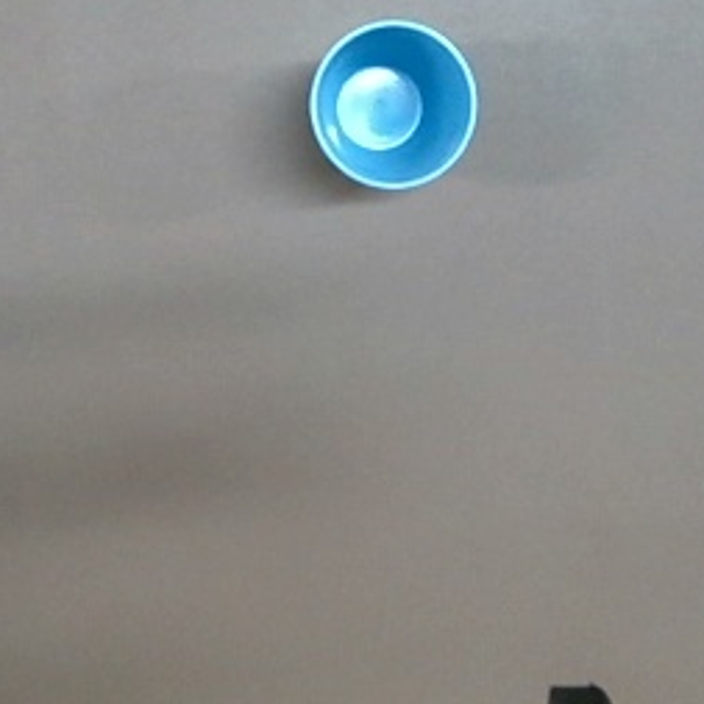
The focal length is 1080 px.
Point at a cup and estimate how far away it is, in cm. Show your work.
Position in the image: (393, 101)
Opposite edges: (340, 41), (445, 168)
Span in the image = sqrt((445 - 340)^2 + (168 - 41)^2) = 165 px
Physical span ≈ 8.6 cm
Depth = focal length * physical span / span in the image = 1080 * 8.6 / 165 = 56.3 cm
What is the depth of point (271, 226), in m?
0.626
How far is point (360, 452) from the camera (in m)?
0.647
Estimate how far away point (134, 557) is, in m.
0.659
